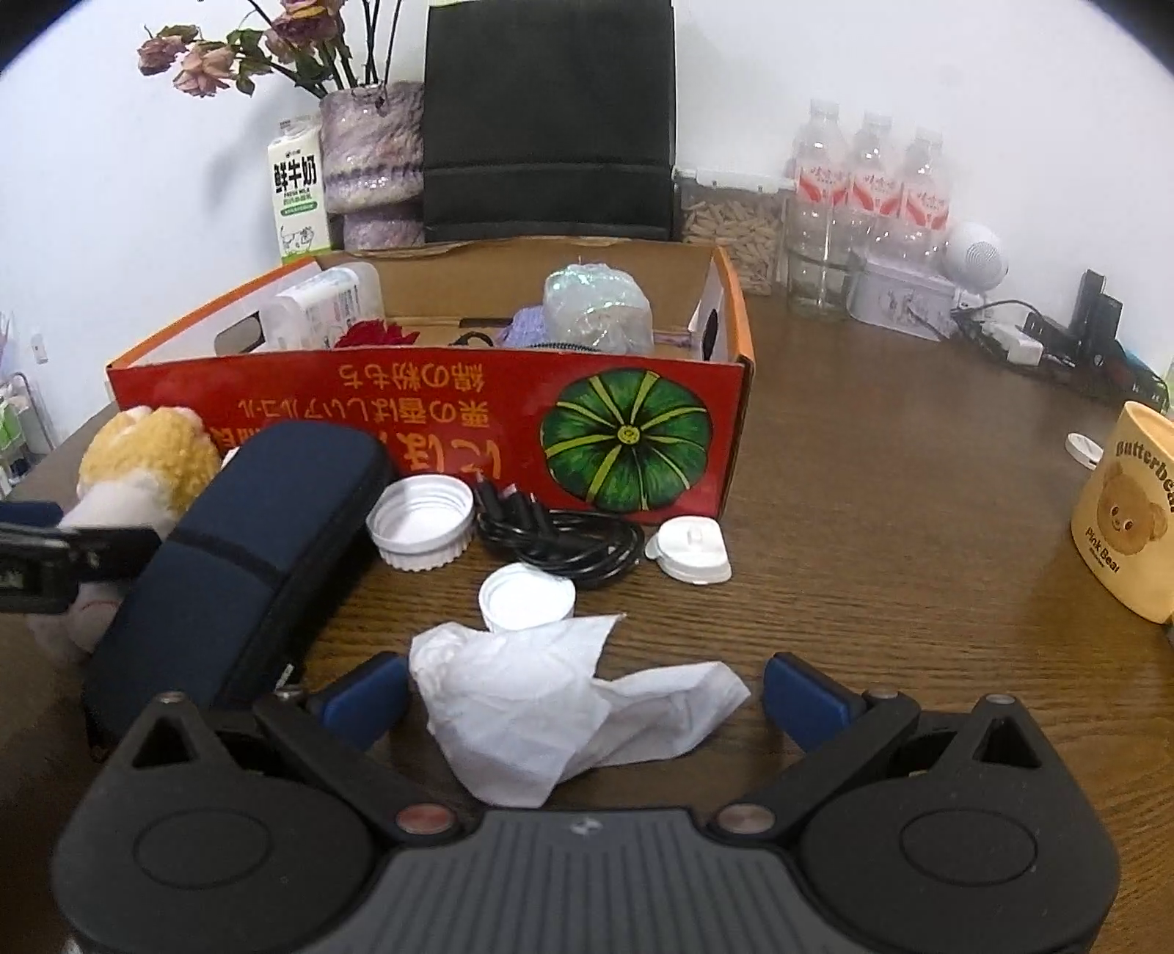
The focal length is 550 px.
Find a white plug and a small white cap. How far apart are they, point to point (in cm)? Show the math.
White plug: at (690, 550), depth ≈ 18.7 cm
Small white cap: at (524, 598), depth ≈ 17.0 cm
Offset in the image plane ≈ 5.7 cm
Depth offset = 18.7 − 17.0 = 1.7 cm
Total distance = √(offset in the image plane² + depth offset²) = √(5.7² + 1.7²) = 5.9 cm
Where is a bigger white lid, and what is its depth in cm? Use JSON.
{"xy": [422, 521], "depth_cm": 19.2}
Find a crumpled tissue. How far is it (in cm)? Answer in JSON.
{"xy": [565, 704], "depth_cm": 11.2}
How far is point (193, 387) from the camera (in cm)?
19.9
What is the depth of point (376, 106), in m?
0.404
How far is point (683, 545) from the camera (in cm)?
18.9
